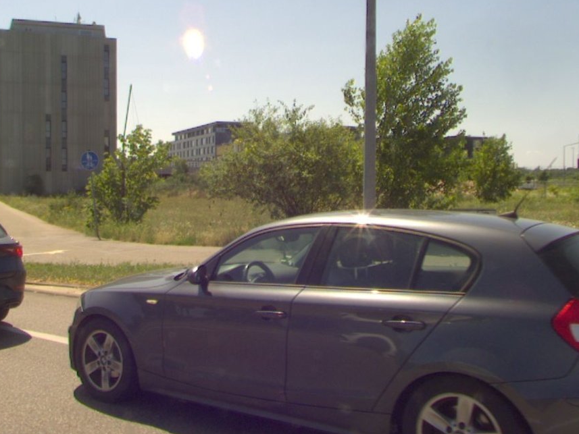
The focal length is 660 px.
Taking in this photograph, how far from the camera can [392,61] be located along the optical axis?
61.4 feet

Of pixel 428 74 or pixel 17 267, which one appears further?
pixel 428 74

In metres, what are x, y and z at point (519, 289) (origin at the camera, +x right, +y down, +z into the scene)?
(1.15, 0.35, 3.47)

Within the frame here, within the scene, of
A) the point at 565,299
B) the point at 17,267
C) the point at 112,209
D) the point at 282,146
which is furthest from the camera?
the point at 112,209

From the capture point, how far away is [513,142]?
165ft

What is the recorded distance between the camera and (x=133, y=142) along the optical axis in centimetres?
2249

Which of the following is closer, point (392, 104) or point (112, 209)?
point (392, 104)

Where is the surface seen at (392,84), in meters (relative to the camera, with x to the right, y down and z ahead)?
(2.85, -3.57, 18.75)

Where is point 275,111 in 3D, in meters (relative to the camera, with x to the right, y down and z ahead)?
(-0.42, -3.02, 19.63)

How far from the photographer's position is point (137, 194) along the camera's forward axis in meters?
21.9

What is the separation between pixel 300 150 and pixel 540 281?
15471 millimetres

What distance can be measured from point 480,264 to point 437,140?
597 inches

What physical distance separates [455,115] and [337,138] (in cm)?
322

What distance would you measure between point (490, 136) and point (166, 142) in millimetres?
32780

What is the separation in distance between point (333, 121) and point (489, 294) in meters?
16.2

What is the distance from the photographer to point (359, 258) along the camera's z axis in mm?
4156

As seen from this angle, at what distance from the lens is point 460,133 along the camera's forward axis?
18.6 m

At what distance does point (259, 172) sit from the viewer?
18880 mm

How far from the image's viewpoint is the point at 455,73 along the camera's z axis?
18.9m

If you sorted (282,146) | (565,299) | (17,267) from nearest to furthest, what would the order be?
(565,299) → (17,267) → (282,146)

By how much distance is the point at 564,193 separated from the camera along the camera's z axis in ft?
202

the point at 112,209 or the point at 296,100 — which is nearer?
the point at 296,100

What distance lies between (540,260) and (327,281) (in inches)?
45.3
